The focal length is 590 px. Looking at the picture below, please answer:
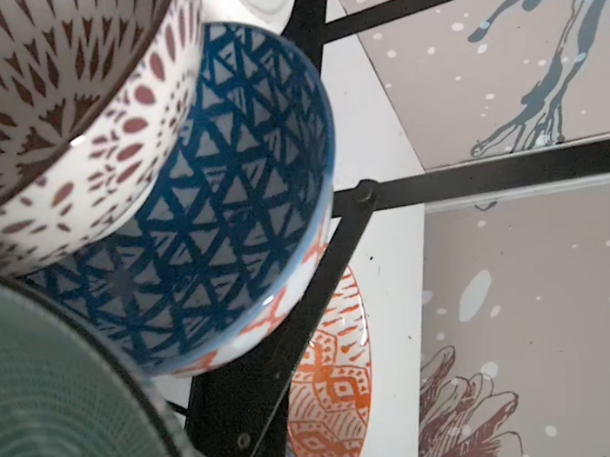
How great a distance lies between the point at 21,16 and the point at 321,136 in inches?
3.85

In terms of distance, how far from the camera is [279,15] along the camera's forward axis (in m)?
0.252

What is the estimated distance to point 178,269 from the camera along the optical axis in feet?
0.546

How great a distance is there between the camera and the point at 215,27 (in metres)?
0.194

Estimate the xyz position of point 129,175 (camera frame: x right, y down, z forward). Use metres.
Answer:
(-0.035, -0.010, 0.114)

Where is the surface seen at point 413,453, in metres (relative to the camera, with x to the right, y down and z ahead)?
(0.104, 0.213, 0.601)

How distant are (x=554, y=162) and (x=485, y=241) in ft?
1.877

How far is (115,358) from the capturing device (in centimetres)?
8.6

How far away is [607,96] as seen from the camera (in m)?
0.706

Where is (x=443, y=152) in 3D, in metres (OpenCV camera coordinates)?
(0.170, -0.089, 0.798)

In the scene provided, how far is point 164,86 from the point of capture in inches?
4.39

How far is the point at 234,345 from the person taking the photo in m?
0.150

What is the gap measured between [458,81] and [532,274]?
22.8cm

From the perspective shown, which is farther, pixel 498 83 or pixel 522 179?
pixel 498 83

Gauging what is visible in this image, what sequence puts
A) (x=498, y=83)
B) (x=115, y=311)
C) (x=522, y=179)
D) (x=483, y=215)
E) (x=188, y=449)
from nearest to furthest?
(x=188, y=449), (x=115, y=311), (x=522, y=179), (x=498, y=83), (x=483, y=215)

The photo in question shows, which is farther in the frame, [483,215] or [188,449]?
[483,215]

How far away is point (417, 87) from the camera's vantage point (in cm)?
70.9

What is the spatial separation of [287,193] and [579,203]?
26.39 inches

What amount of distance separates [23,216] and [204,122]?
8.9 cm

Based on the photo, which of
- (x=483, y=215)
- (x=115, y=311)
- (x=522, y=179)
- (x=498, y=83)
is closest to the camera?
(x=115, y=311)

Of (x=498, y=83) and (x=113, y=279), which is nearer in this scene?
(x=113, y=279)

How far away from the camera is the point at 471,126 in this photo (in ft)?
2.480

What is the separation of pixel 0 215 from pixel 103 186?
0.066 feet
